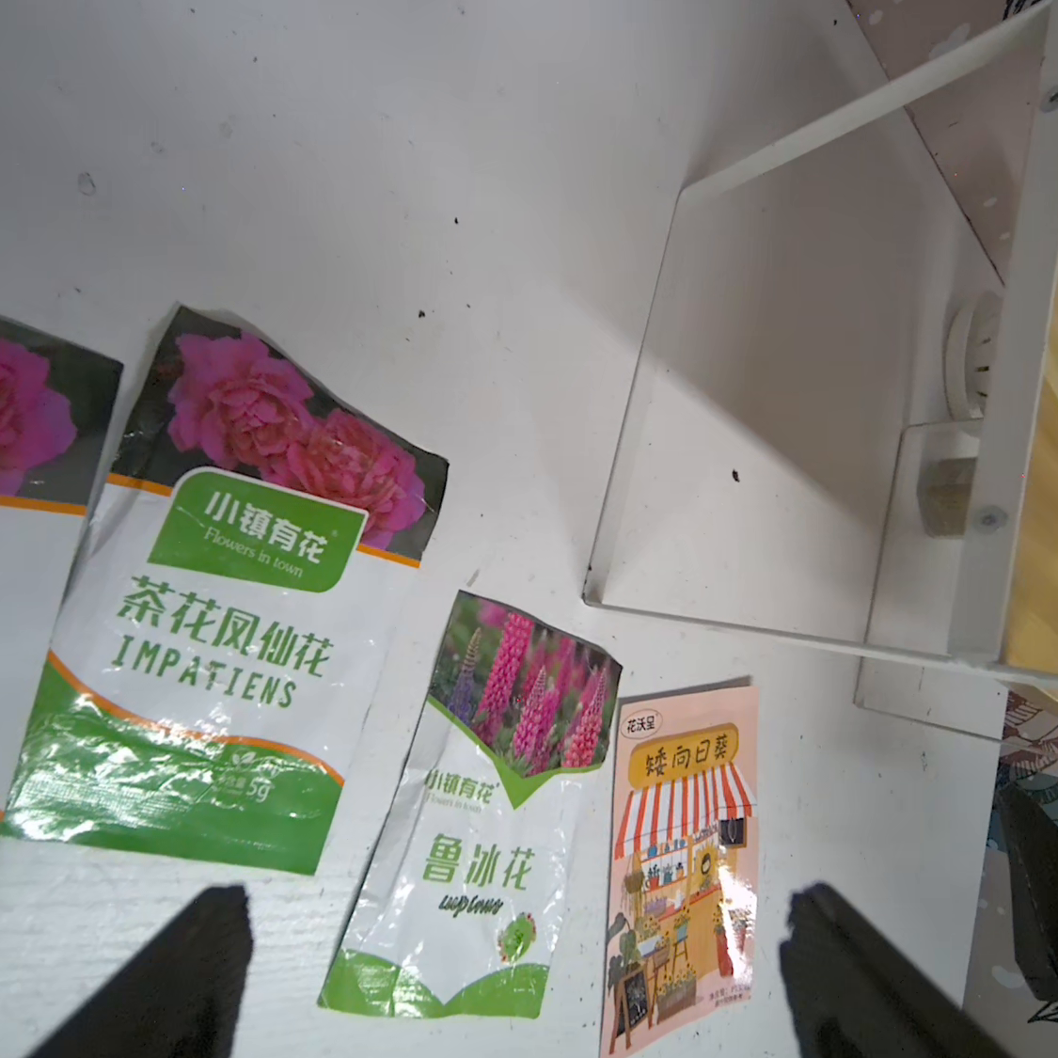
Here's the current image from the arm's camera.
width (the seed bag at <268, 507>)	0.097 m
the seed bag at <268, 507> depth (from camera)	0.202 m
